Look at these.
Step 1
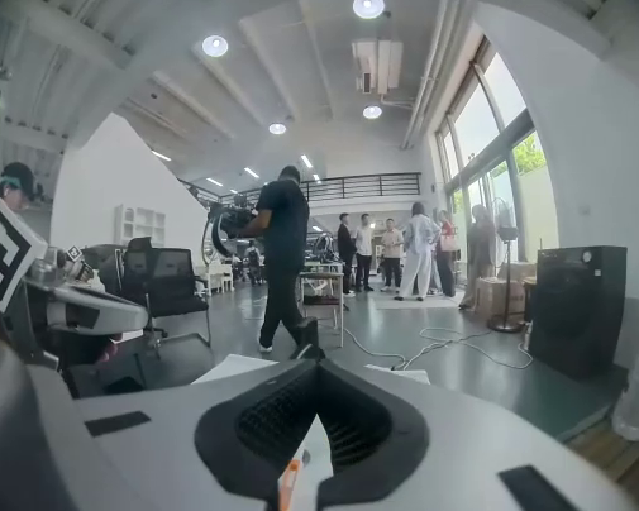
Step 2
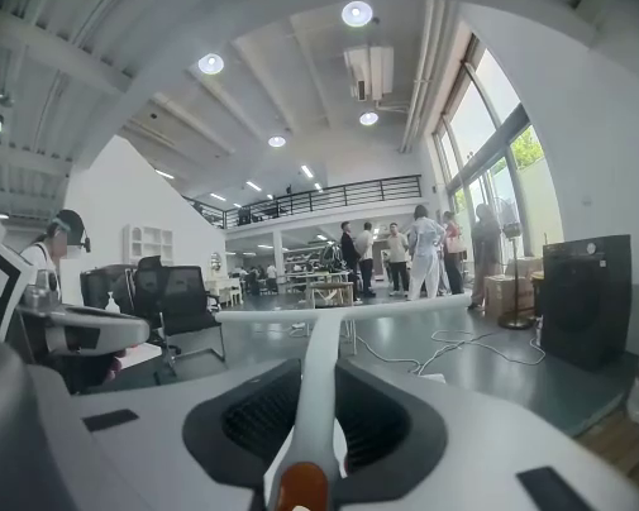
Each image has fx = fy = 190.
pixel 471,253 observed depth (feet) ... 11.6
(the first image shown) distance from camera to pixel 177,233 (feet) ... 12.6
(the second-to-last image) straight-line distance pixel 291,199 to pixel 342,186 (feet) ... 15.9
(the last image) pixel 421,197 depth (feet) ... 16.8
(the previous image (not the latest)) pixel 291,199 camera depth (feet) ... 4.6
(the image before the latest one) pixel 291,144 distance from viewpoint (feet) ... 20.1
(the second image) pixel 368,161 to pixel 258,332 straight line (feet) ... 18.4
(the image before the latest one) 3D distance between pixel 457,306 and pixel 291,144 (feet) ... 21.5
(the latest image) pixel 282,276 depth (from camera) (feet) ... 20.8
